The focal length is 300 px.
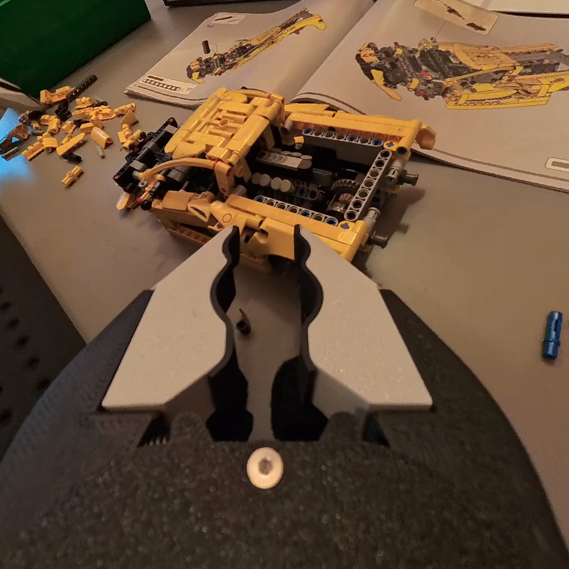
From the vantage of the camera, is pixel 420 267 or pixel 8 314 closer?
pixel 420 267

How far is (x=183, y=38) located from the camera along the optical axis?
1.351ft

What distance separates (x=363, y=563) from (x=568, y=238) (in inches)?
8.26

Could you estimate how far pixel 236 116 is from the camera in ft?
0.601

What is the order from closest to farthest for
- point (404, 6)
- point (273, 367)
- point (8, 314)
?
1. point (273, 367)
2. point (8, 314)
3. point (404, 6)

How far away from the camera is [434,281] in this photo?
18.2cm

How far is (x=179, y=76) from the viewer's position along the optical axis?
1.159ft

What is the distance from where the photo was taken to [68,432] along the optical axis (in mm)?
59

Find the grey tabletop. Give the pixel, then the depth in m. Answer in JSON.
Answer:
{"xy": [474, 251], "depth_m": 0.184}

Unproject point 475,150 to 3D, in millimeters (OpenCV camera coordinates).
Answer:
(135, -97, 214)

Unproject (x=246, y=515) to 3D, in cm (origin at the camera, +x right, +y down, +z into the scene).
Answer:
(-0.6, 3.4, 4.7)

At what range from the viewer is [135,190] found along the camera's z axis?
0.272m

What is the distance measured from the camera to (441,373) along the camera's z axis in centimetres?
7.3

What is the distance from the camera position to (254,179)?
19.6 cm

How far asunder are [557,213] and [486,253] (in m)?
0.049

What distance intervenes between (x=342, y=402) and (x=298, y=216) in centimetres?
11.3

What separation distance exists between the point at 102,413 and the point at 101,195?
0.957 feet

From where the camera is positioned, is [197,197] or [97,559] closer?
[97,559]
